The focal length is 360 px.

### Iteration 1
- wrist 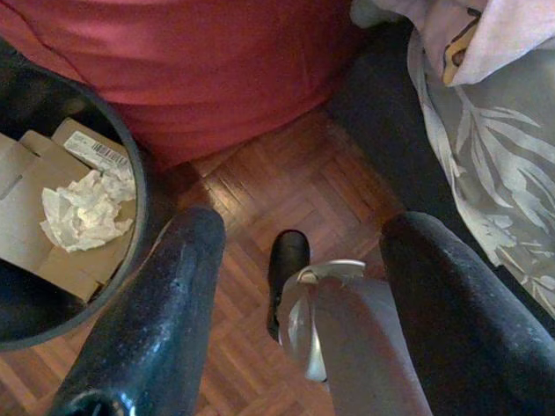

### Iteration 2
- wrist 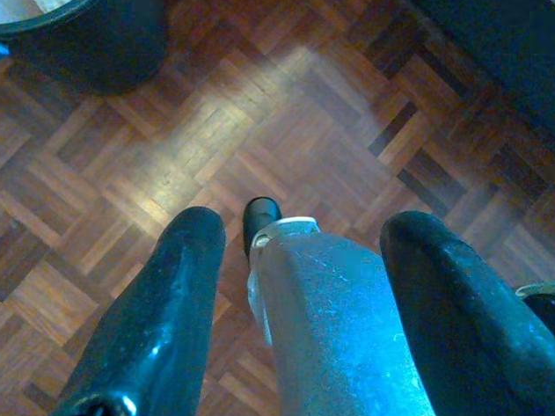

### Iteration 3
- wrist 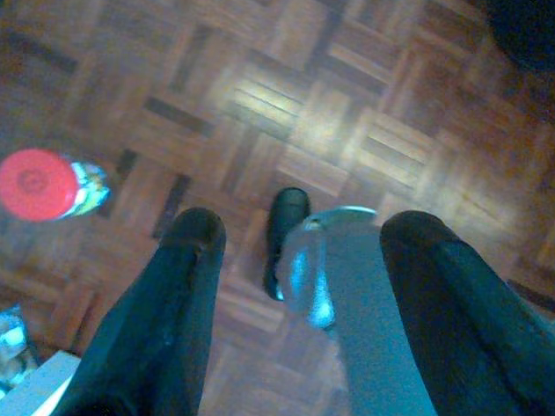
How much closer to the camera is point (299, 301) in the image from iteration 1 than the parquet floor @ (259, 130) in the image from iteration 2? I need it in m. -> 0.295 m
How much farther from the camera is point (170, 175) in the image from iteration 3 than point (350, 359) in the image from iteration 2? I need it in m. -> 0.531 m
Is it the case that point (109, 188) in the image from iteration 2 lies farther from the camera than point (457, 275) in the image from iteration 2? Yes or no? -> Yes
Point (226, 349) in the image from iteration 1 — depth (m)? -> 0.625 m
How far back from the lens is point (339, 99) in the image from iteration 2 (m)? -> 0.641 m
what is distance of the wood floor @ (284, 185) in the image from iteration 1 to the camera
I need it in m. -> 0.639 m
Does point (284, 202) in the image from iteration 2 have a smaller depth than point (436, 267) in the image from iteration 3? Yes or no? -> No
